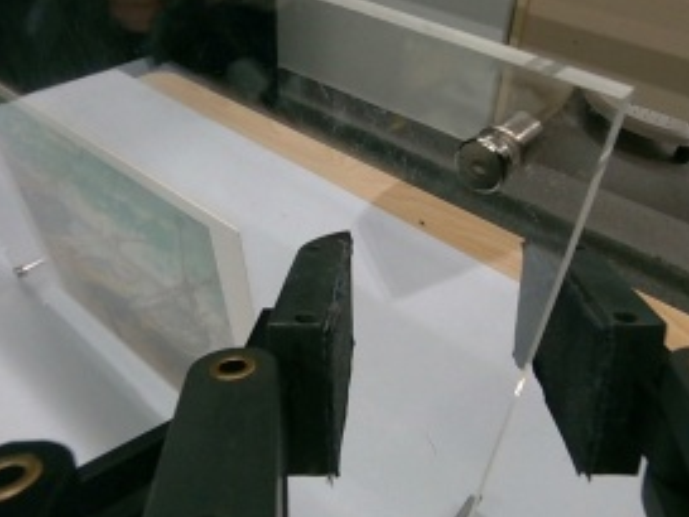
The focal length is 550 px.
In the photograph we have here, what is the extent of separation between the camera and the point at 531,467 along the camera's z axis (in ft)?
0.907

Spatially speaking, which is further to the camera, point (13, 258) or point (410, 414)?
point (13, 258)

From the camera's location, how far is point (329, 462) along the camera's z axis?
3.15 inches

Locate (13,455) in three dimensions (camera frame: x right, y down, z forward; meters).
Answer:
(-0.035, 0.021, 0.061)

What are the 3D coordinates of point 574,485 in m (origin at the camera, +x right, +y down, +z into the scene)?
(0.116, 0.114, 0.269)

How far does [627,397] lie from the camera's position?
7.3cm

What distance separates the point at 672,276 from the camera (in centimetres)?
124.0

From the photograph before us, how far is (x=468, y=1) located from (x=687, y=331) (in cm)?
117.1

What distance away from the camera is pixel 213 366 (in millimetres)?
70

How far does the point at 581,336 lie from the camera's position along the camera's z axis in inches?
3.05

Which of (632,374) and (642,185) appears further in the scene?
(642,185)

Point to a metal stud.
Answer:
(498, 150)

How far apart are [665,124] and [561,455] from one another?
1.624m

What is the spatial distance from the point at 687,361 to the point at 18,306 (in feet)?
1.266

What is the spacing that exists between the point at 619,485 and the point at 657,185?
1.501m

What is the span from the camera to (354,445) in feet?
0.946

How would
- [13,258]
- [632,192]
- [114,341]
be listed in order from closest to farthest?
[114,341], [13,258], [632,192]

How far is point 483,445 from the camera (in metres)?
0.287

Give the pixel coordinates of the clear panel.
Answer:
(415, 192)
